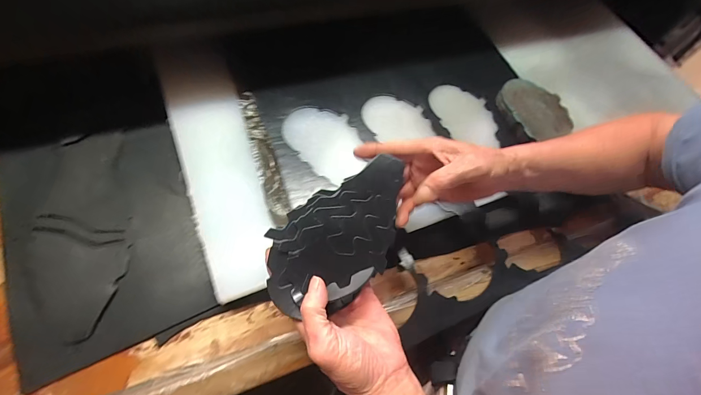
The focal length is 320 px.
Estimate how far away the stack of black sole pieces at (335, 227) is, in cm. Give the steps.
Edges: (267, 284), (403, 182)
Real span ≈ 17.1 cm
Span in pixels = √((403 - 267)² + (284 - 182)²) = 170 px
Depth = focal length × real span / span in pixels = 320 × 17.1 / 170 = 32.2 cm
